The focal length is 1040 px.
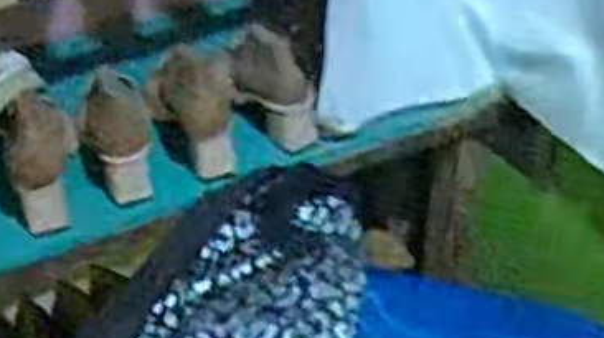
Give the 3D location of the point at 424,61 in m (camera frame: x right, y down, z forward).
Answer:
(0.152, -0.134, 1.319)

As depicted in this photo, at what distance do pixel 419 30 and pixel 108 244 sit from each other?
462 mm

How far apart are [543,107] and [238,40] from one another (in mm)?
396

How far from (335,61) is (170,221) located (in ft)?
0.89

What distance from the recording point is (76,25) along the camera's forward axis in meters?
1.55

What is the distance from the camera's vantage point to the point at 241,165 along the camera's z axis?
1.21 m

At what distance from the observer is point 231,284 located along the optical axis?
113.7 centimetres

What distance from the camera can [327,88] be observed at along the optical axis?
1242 millimetres

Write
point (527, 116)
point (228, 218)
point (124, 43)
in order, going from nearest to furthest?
point (228, 218)
point (527, 116)
point (124, 43)

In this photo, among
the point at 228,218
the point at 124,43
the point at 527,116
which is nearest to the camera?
the point at 228,218

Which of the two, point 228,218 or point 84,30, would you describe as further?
point 84,30

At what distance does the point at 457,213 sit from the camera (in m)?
1.49

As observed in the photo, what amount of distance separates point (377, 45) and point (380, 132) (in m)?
0.12

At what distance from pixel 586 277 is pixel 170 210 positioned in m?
0.58

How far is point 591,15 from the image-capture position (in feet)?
4.00

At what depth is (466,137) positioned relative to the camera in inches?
57.18

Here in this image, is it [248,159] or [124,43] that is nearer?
[248,159]

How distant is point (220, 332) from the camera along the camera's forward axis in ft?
3.48

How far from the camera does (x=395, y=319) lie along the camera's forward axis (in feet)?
3.37

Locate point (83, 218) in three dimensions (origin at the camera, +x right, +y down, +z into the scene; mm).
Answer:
(-250, 57, 1172)

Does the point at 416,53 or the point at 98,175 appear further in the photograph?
the point at 416,53

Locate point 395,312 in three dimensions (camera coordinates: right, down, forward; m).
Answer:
(0.091, 0.141, 1.037)

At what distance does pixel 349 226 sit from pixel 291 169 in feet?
0.41
